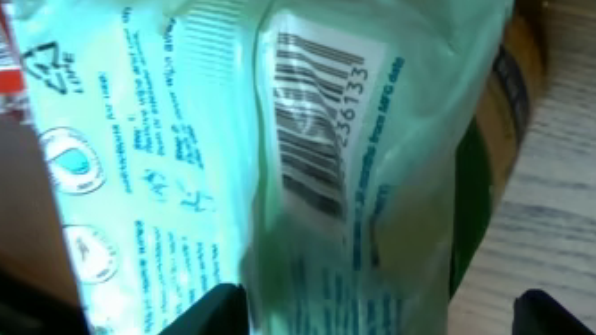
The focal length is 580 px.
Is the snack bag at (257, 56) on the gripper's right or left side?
left
